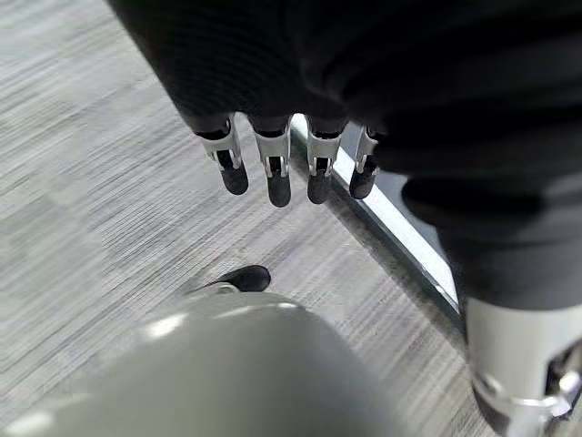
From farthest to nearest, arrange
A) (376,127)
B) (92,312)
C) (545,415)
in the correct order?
(92,312) > (545,415) > (376,127)

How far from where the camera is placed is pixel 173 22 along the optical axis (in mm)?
61

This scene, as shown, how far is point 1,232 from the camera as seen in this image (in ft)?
1.60

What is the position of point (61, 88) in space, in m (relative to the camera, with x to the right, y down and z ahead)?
(-0.452, -0.280, 0.544)

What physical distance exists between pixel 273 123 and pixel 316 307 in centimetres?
47.3

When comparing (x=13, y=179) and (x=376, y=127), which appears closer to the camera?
(x=376, y=127)

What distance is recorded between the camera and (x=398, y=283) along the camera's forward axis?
582mm

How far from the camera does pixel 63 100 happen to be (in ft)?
1.77

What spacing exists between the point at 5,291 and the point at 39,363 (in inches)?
5.33

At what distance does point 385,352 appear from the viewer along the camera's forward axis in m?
0.55

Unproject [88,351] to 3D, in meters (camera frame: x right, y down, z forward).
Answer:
(-0.351, 0.197, 0.480)

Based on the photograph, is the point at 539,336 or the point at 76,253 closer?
the point at 539,336

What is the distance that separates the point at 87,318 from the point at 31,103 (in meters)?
0.42

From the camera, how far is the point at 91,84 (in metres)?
0.55

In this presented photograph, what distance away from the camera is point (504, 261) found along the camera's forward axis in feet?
0.23

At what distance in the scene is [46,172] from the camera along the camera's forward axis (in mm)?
515

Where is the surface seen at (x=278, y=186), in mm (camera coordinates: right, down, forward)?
(-11, -30, 175)

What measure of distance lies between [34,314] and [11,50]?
51.4 cm

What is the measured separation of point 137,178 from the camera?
538mm

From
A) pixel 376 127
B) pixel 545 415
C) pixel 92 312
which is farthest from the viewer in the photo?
pixel 92 312

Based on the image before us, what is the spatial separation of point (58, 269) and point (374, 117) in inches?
24.19

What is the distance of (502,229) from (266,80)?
6.6 centimetres
